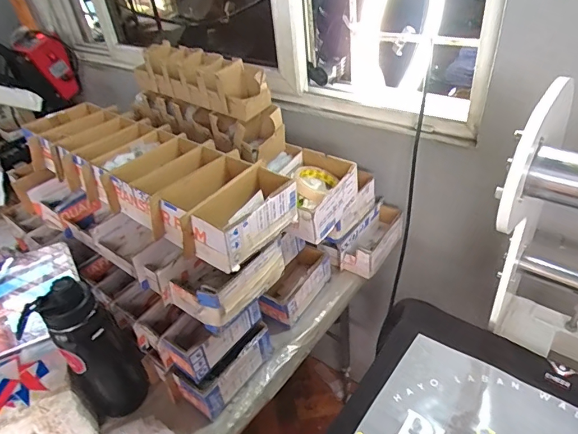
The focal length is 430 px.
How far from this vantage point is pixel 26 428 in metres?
0.622

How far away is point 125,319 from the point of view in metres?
0.747

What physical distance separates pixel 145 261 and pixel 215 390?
239 millimetres

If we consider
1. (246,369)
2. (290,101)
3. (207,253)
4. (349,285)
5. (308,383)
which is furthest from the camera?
(308,383)

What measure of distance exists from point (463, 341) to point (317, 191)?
36.7cm

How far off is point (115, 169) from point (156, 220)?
0.165 m

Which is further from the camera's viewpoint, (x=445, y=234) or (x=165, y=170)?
(x=445, y=234)

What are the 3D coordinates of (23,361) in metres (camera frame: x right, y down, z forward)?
(-0.432, 0.235, 0.695)

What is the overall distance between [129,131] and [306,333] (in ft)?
1.836

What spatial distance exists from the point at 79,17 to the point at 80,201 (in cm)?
113.3

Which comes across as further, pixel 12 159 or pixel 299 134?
pixel 12 159

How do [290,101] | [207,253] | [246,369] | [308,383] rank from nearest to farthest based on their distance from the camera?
[207,253], [246,369], [290,101], [308,383]

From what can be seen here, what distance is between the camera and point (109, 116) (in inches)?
39.27

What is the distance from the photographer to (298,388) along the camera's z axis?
1.542 metres

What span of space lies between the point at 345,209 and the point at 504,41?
388mm

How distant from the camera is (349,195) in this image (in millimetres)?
836

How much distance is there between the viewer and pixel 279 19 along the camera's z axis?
3.038 ft

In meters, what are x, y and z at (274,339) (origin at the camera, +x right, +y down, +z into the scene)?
(-0.028, 0.239, 0.836)

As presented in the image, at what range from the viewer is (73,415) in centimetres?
65.4

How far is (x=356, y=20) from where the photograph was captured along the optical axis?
1002mm

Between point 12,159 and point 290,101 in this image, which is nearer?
point 290,101

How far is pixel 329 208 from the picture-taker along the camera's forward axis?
2.554 feet

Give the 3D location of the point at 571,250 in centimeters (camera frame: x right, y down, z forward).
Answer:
(52.3, 6.2, 79.2)
